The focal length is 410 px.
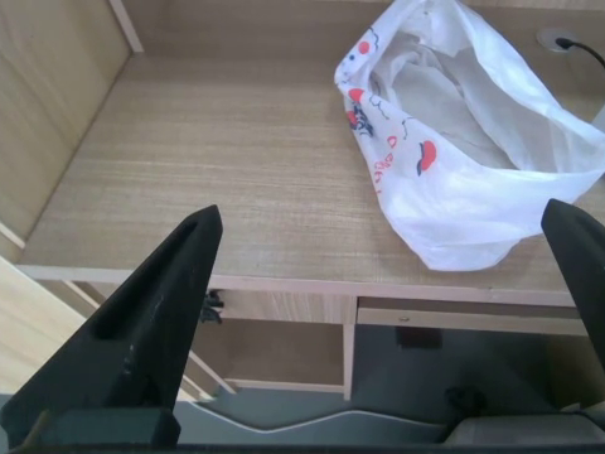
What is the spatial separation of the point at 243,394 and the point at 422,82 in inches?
30.90

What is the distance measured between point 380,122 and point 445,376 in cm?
77.4

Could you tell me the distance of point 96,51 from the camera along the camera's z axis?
0.495 meters

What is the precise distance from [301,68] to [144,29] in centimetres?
21.4

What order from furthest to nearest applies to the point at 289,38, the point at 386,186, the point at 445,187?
1. the point at 289,38
2. the point at 386,186
3. the point at 445,187

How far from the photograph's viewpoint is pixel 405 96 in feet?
1.576

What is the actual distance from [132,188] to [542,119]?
41.1cm

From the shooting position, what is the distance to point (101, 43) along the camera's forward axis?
504 millimetres

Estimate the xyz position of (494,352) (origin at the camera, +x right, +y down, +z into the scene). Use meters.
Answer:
(0.474, 0.310, 0.968)

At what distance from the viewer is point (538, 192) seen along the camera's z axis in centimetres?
27.8

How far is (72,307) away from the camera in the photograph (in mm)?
484

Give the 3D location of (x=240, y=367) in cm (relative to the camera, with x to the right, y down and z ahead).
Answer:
(-13.0, 30.1, 89.0)

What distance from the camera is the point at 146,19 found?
561 millimetres

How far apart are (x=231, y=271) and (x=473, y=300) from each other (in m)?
0.218

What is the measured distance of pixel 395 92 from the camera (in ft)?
1.589

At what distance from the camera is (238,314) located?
0.475 meters

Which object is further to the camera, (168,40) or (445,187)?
(168,40)

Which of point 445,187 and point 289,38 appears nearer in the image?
point 445,187

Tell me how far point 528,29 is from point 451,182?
1.374 feet

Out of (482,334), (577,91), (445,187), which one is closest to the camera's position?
(445,187)

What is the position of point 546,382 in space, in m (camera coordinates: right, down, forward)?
(0.579, 0.370, 0.917)

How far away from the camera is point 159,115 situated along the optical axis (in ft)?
1.611

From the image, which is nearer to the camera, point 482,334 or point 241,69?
point 241,69
